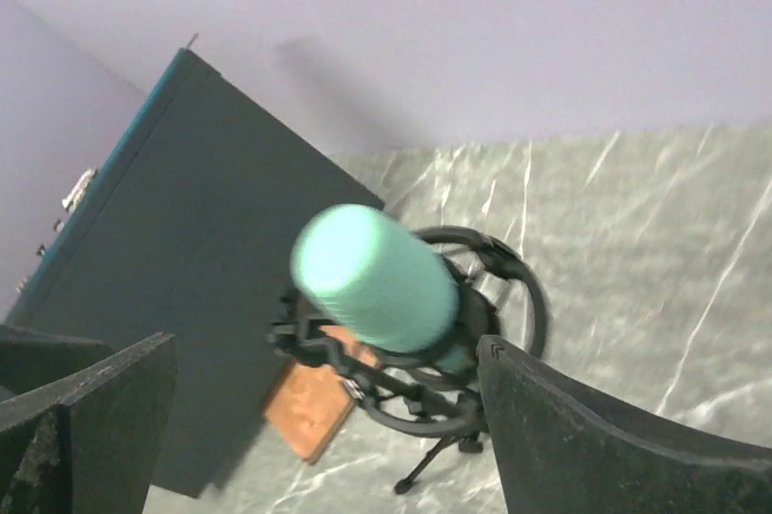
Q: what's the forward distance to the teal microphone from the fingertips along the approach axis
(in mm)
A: ~30 mm
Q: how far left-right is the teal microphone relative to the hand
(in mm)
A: 13 mm right
